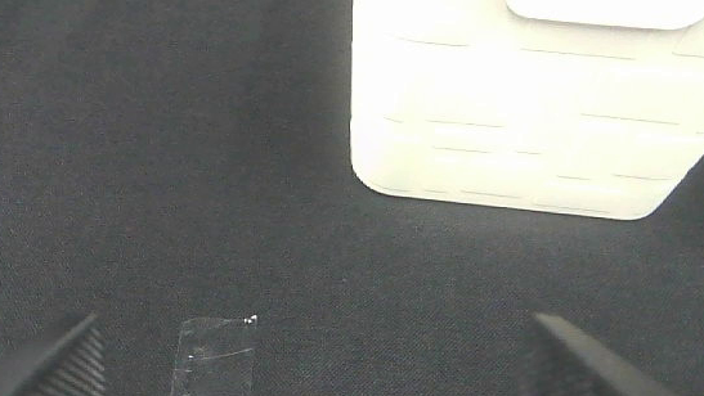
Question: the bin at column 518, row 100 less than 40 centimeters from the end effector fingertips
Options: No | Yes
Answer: Yes

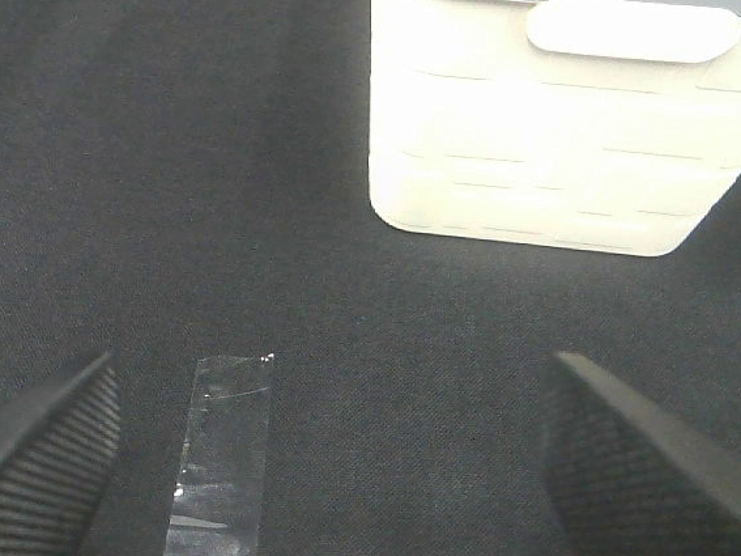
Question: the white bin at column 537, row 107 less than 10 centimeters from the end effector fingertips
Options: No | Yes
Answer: No

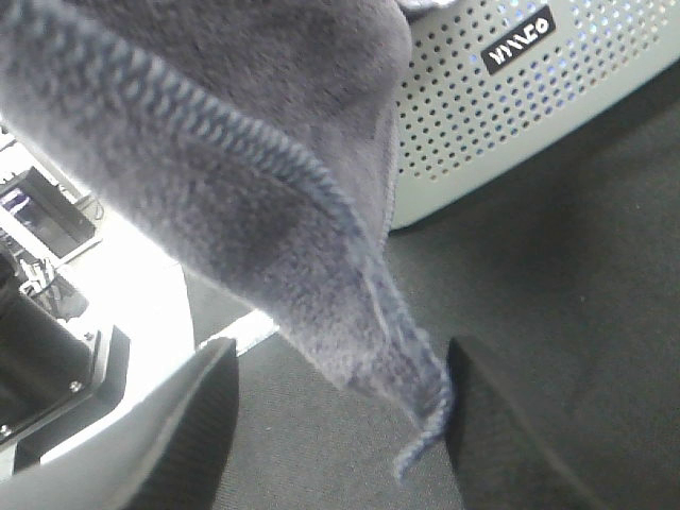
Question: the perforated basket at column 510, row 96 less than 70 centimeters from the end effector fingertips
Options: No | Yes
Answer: Yes

